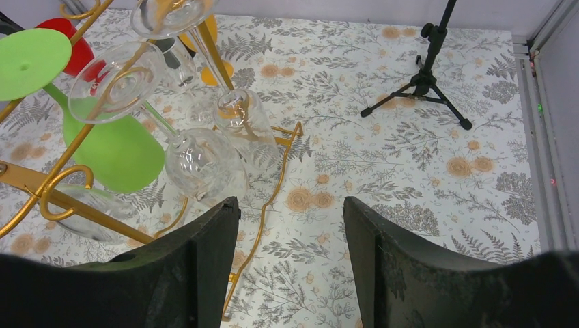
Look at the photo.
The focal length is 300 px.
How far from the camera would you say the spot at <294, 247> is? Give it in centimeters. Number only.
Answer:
47.1
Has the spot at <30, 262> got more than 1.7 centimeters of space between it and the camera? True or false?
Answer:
true
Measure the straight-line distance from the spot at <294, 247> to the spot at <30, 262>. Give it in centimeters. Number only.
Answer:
45.1
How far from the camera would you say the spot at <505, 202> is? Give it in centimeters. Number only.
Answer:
46.8
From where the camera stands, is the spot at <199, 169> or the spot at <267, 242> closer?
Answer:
spot at <199, 169>
